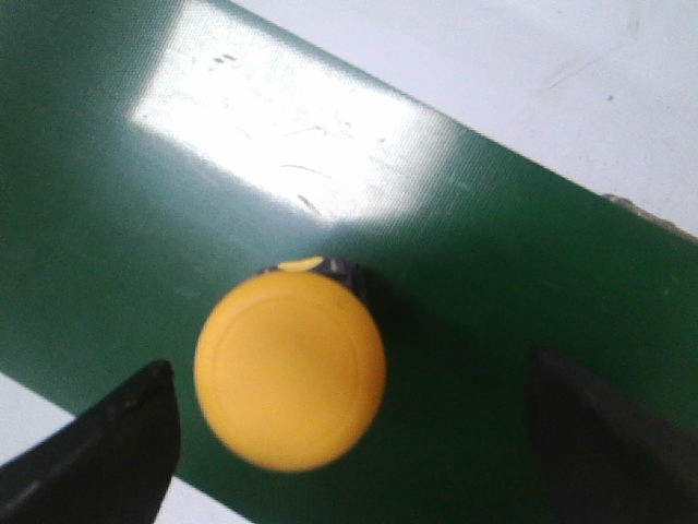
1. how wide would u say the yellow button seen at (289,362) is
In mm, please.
Approximately 35 millimetres.
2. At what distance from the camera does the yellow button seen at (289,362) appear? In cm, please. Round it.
10 centimetres, roughly.
